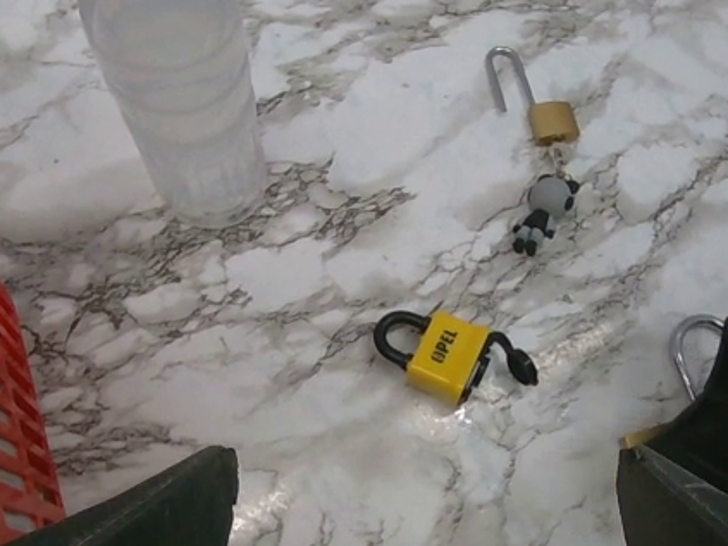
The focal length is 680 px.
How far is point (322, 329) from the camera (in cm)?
39.9
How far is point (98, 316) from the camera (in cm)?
37.8
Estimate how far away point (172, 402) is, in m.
0.374
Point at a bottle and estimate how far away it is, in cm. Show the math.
Location: (176, 74)
Opposite edges: (115, 96), (250, 62)
Size in the image = sqrt((250 - 115)^2 + (96 - 62)^2) = 139 px
Physical size ≈ 6.0 cm
Distance = focal length * physical size / size in the image = 680 * 6.0 / 139 = 29.4 cm
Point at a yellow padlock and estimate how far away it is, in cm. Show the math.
Location: (450, 355)
Opposite edges: (436, 396), (469, 322)
Size in the image = sqrt((469 - 436)^2 + (396 - 322)^2) = 81 px
Physical size ≈ 4.7 cm
Distance = focal length * physical size / size in the image = 680 * 4.7 / 81 = 39.5 cm
